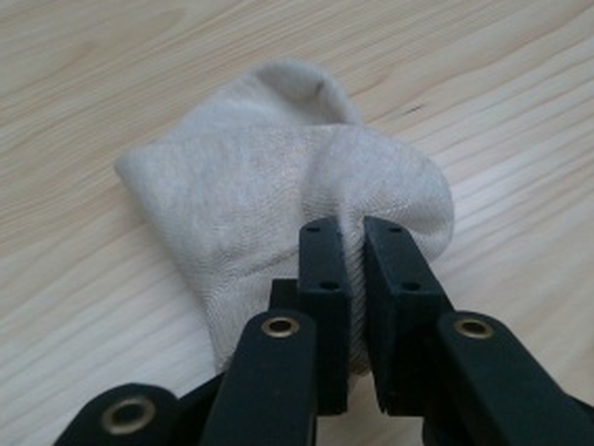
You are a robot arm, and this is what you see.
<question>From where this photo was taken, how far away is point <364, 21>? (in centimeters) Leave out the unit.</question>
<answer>20.0</answer>
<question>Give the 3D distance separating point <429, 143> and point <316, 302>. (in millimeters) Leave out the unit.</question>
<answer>103</answer>
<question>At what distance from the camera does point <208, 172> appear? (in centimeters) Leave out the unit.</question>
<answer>11.7</answer>
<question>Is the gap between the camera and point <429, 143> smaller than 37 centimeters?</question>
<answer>Yes.</answer>
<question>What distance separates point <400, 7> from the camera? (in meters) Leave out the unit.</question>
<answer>0.204</answer>
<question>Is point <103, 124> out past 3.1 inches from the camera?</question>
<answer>Yes.</answer>
